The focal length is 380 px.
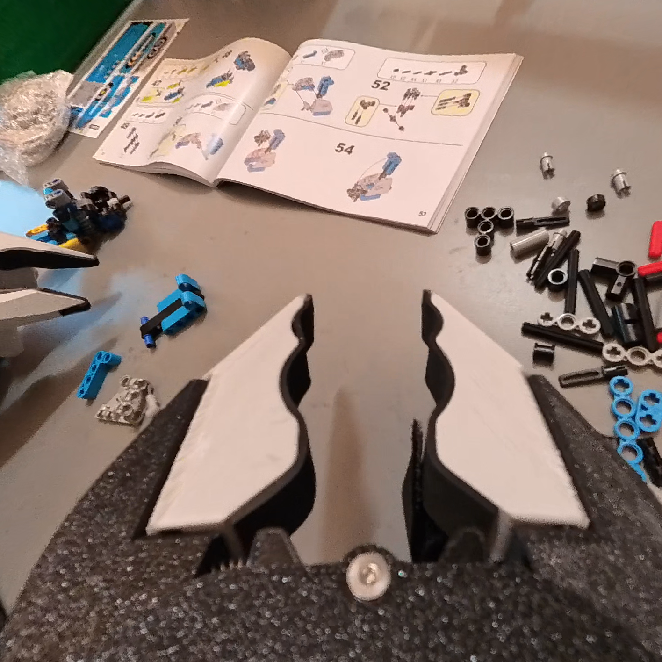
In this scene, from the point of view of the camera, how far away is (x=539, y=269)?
159 millimetres

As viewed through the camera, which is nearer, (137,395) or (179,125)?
(137,395)

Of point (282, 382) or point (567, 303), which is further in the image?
point (567, 303)

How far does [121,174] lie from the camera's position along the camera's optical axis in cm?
36.8

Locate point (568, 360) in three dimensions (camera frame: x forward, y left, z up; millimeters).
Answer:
(143, -98, -12)

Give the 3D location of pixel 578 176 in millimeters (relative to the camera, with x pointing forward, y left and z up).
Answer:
(170, -121, 75)

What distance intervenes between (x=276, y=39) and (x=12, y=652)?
414 millimetres

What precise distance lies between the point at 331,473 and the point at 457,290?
4.12 inches

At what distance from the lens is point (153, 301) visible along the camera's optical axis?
0.907ft

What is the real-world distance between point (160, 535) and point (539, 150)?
0.222m

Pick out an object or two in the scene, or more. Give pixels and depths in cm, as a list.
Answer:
- grey table (605, 46): 18.9 cm

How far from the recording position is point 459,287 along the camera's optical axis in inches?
6.99

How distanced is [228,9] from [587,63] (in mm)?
371

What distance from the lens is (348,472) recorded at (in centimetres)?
16.9

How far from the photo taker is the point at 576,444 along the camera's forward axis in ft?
0.227

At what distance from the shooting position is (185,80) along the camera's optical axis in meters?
0.372

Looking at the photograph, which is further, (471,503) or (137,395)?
(137,395)

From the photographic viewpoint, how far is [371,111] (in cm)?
24.5
